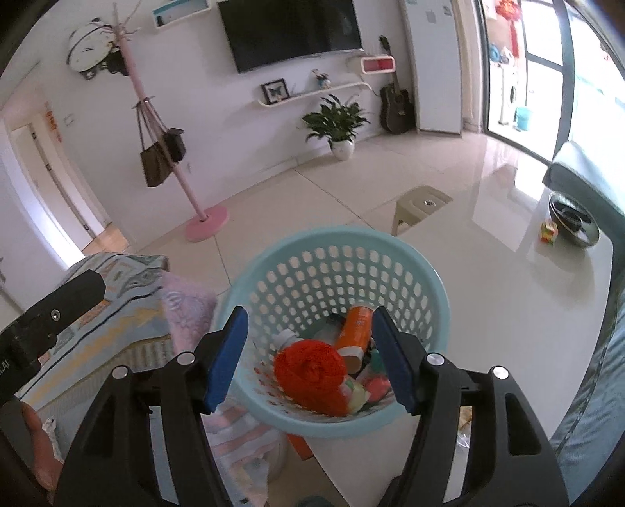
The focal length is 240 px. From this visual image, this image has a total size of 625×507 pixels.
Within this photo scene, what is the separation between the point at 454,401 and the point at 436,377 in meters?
0.012

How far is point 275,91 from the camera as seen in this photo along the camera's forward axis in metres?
1.441

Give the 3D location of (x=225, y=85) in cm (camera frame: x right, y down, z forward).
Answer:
(-59.1, -114.1, 126.0)

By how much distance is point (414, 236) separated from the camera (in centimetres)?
59.8

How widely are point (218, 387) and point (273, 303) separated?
29.2cm

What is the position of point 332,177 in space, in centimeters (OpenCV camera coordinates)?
(14.3, -55.1, 167.1)

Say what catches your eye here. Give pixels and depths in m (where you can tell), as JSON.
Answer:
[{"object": "beige stool", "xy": [424, 205], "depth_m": 0.909}, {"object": "light blue perforated basket", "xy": [336, 242], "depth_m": 0.336}, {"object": "orange bottle", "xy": [356, 324], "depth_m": 0.371}, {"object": "small box", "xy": [547, 232]}, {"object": "white table", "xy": [527, 312]}, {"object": "dark bowl", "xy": [572, 222]}]

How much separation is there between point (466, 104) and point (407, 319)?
2.533 meters

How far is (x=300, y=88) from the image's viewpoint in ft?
4.977

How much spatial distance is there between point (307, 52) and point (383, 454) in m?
2.077

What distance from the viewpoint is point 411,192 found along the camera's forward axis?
0.981 m

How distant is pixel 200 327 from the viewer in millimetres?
273

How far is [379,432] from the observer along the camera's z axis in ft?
0.983

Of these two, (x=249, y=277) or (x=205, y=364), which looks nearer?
(x=205, y=364)

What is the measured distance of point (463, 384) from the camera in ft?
0.201

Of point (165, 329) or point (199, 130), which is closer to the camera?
point (165, 329)

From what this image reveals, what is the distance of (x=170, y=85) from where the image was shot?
42.05 inches

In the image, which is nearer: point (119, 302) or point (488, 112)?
point (119, 302)
